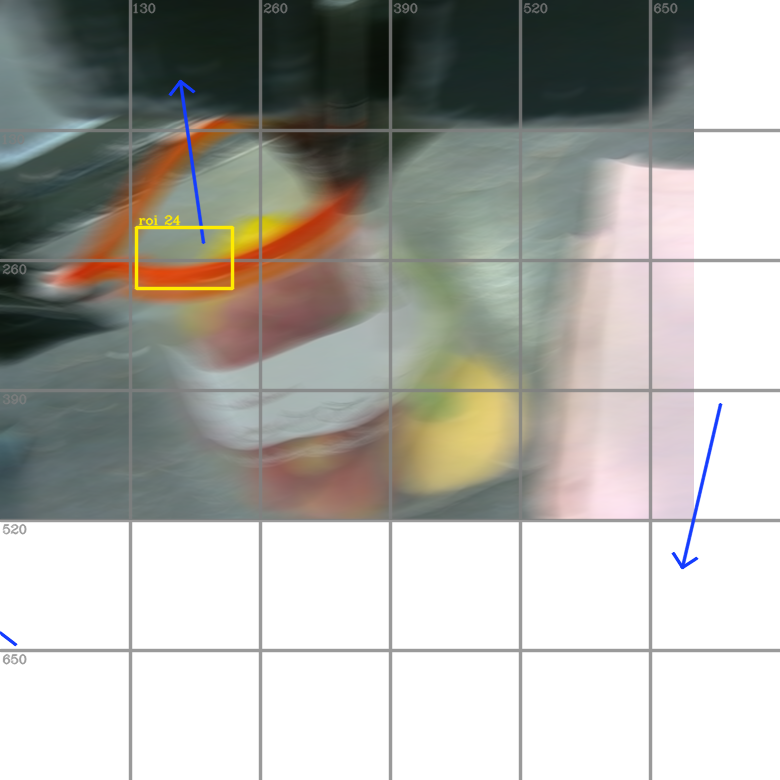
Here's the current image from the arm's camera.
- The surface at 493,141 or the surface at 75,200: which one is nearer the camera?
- the surface at 493,141
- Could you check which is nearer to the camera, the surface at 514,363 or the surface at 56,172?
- the surface at 514,363
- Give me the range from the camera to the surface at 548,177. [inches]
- approx. 13.2 inches
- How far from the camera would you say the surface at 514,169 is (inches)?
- approx. 13.5 inches
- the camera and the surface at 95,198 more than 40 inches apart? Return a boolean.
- false
